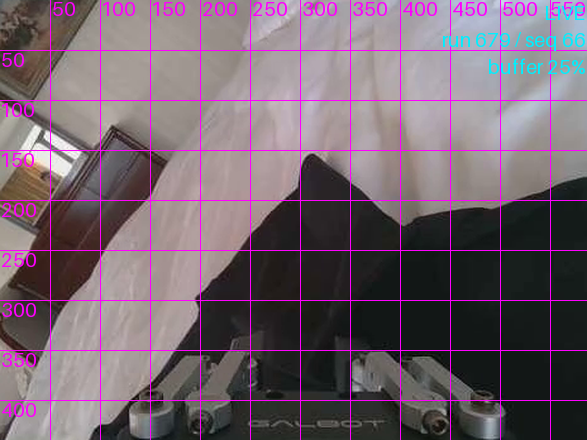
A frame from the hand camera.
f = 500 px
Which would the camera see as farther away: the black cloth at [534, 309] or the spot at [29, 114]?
spot at [29, 114]
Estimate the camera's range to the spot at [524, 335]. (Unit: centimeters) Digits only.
17.6
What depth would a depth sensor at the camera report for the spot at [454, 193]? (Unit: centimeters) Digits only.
25.9
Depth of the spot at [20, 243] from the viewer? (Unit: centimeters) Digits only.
333.8
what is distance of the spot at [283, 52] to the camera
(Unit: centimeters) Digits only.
86.7
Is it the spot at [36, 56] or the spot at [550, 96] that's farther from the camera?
spot at [36, 56]
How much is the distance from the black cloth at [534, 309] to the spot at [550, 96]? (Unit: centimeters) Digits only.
10.7
